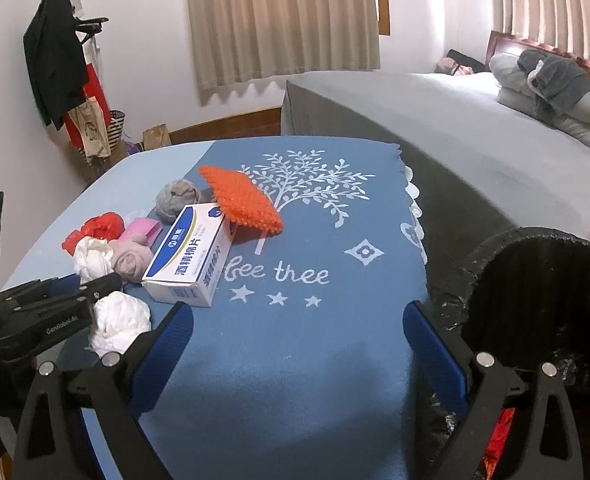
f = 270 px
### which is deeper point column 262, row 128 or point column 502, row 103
Point column 262, row 128 is farther.

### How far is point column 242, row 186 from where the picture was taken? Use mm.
268 millimetres.

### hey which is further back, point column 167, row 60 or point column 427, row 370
Point column 167, row 60, by depth.

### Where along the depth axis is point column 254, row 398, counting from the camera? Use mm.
Somewhere near 142 millimetres.

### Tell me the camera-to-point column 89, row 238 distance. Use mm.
The camera is 192 millimetres from point column 89, row 238.

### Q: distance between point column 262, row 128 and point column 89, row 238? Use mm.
About 2089 millimetres.

